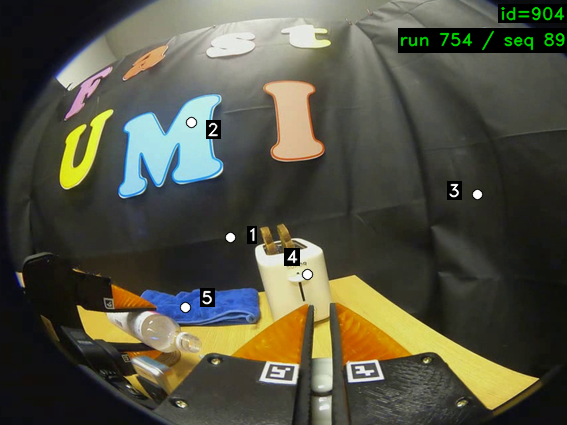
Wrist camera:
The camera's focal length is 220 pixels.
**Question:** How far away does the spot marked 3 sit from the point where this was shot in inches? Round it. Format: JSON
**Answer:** {"estimate_in": 13}

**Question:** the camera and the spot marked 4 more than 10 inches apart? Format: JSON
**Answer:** {"estimate": true}

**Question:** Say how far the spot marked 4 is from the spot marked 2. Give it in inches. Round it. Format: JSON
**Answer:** {"estimate_in": 22}

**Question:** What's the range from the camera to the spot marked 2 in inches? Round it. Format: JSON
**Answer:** {"estimate_in": 21}

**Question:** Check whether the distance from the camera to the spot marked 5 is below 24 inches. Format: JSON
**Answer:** {"estimate": true}

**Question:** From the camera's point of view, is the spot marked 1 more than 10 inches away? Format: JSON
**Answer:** {"estimate": true}

